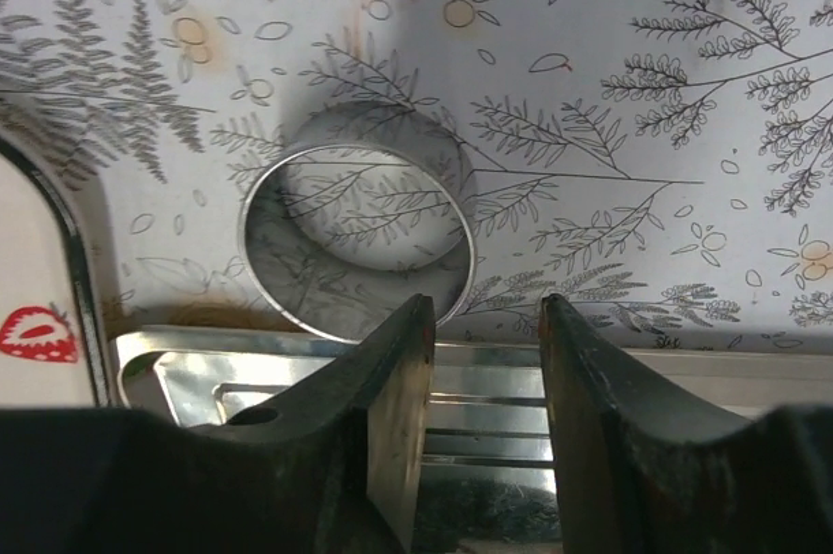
[request] Say whether the arm needs to shift left or right to align with the printed strawberry seen at (34, 336). Reply in plain English.
[reply] Left, no doubt.
[request] How much farther forward along the gripper's pointing direction is the printed strawberry seen at (34, 336) than the fingertips? Reply in plain English.
[reply] 3.7cm.
